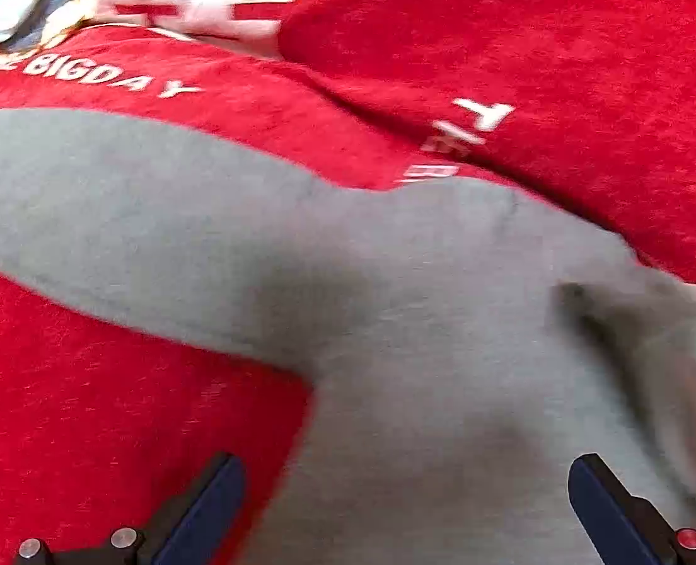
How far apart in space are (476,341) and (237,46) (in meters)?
0.307

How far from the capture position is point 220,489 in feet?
0.296

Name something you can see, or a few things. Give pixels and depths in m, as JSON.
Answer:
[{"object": "red blanket", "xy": [624, 71], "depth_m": 0.169}]

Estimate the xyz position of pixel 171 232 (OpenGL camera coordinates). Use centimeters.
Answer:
(-7.9, 2.4, -16.1)

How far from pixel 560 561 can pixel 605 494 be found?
2.16 inches

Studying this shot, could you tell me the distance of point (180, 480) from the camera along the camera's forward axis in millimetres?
113

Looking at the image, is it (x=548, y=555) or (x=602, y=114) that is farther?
(x=602, y=114)

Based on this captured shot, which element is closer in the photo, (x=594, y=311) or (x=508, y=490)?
(x=508, y=490)

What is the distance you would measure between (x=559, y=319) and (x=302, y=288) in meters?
0.126

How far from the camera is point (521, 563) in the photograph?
97 millimetres

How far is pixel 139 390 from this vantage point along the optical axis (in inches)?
4.96

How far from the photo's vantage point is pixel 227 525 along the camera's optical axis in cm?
9.0

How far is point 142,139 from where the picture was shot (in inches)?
7.40

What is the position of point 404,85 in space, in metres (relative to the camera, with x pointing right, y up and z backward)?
(0.035, 0.144, -0.255)

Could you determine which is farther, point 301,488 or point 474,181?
point 474,181

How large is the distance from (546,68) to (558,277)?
13.6 cm

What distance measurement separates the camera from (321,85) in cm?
28.0

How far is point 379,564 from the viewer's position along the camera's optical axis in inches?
3.80
